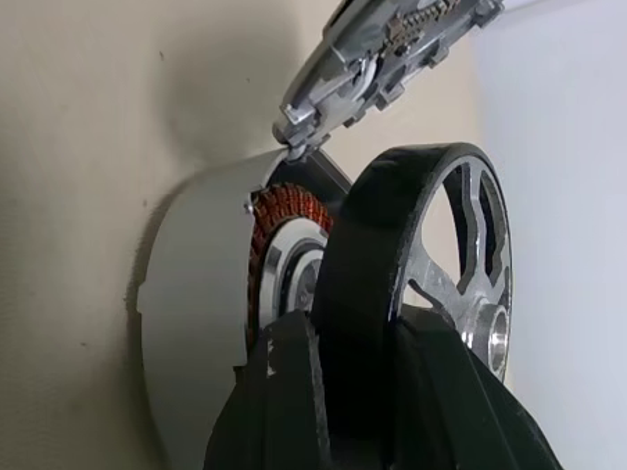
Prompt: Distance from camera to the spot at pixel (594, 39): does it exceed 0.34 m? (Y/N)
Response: Y.

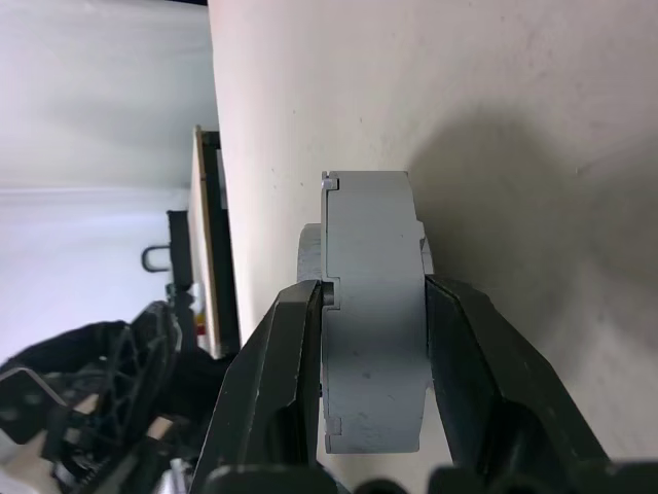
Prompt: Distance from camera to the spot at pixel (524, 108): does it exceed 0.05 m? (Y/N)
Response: Y.

